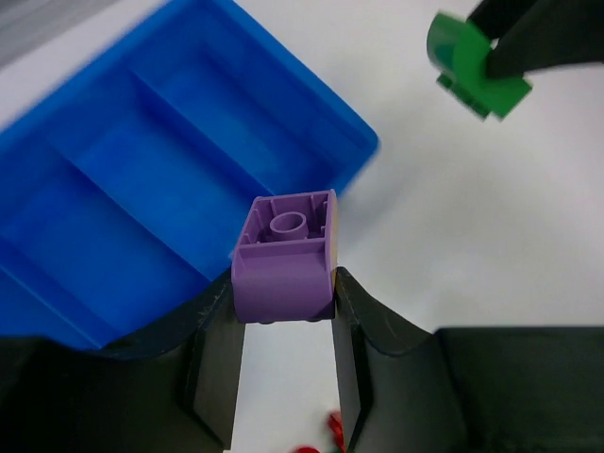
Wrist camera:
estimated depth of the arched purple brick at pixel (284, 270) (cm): 11.3
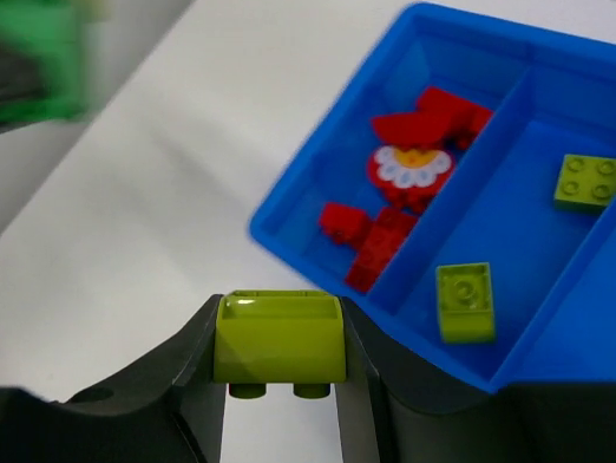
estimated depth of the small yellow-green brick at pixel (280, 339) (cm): 11.4
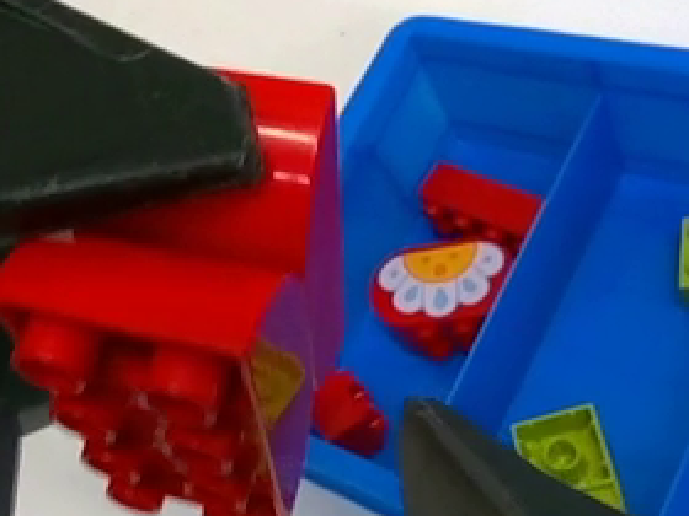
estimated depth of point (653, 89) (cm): 38.6
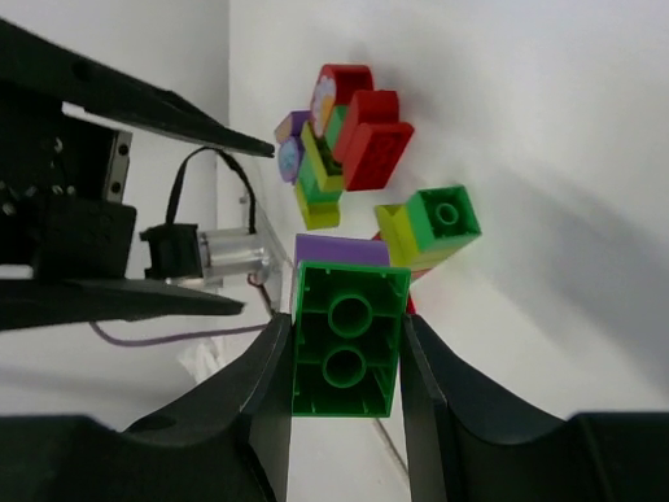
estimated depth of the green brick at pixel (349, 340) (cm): 15.0
